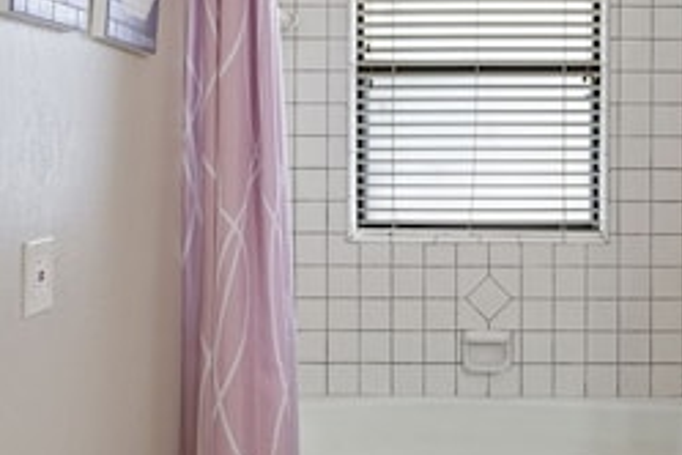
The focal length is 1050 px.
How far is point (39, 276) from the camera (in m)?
1.681
